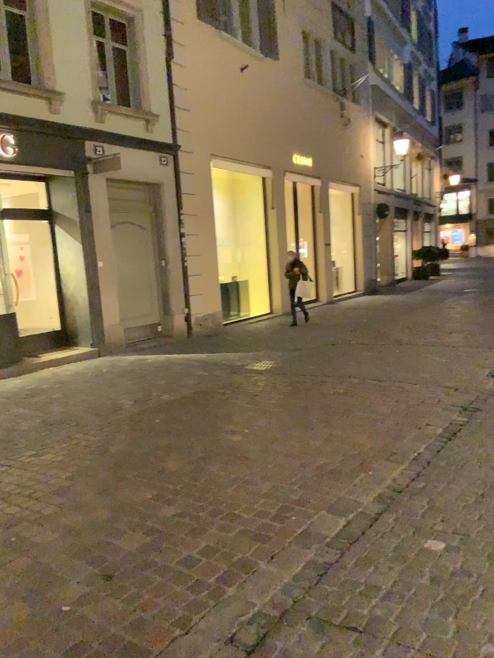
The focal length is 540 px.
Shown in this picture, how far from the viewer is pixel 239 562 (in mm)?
2471

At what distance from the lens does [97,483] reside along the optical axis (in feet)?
11.4

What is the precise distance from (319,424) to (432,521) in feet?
5.81

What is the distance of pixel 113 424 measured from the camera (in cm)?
475

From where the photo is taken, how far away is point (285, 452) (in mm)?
3859

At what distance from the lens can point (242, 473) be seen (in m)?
3.52

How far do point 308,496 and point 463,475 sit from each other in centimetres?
98

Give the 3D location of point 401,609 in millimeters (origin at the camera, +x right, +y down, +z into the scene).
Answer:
(591, 1093, 2070)

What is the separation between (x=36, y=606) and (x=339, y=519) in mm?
1483

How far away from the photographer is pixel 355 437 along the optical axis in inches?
162

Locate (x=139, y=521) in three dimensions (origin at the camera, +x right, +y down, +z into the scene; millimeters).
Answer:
(-572, 1070, 2912)

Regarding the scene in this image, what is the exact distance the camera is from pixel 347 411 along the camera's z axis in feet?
15.8

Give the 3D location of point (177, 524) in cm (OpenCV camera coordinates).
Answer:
(-36, 106, 286)

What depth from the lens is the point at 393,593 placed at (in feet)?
7.12

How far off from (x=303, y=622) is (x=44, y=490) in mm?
2020

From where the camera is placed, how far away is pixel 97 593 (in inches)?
90.0
